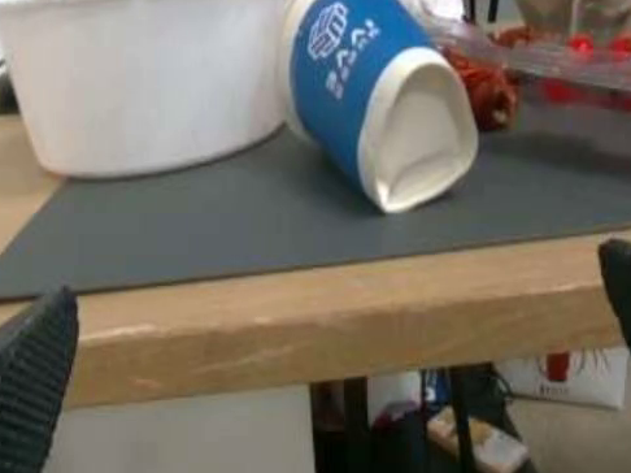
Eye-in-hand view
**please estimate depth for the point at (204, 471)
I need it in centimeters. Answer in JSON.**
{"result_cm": 98.5}

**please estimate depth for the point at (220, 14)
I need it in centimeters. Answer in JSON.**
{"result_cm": 36.1}

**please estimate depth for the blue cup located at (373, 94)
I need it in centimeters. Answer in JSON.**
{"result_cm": 28.5}

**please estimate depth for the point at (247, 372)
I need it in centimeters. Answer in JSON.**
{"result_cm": 22.8}

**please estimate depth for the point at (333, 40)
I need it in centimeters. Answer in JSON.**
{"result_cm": 31.8}

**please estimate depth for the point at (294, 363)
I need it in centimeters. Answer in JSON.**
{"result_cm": 22.8}

